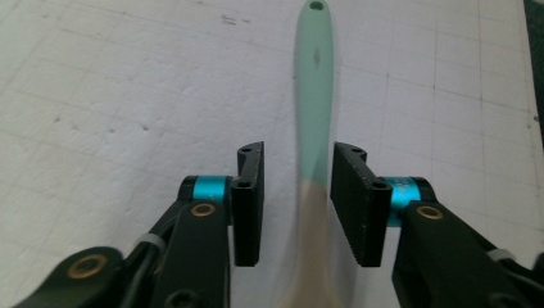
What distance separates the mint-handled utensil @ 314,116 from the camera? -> The camera is 13.1cm from the mint-handled utensil @ 314,116.
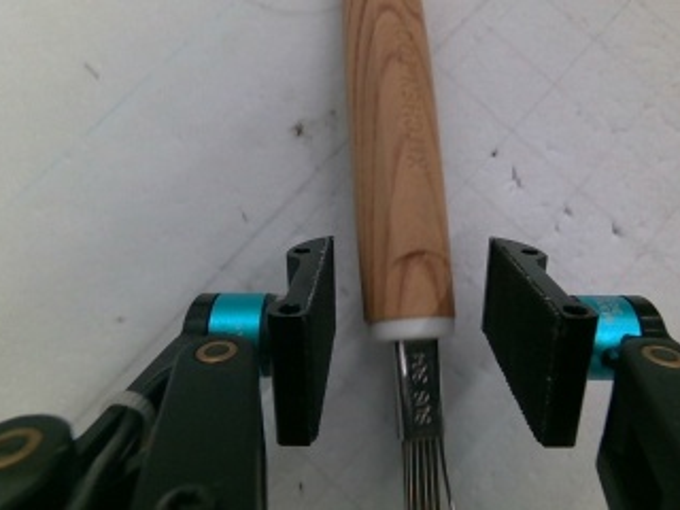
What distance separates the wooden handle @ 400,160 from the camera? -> The camera is 10.8cm from the wooden handle @ 400,160.
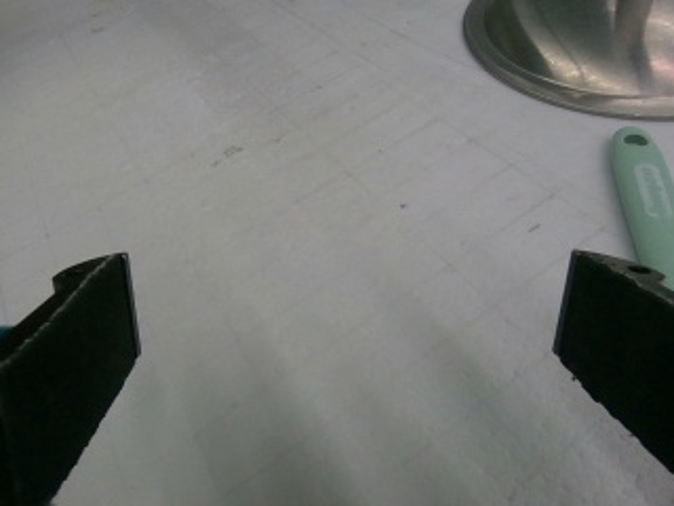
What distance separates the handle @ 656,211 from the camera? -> The camera is 15.1cm from the handle @ 656,211.
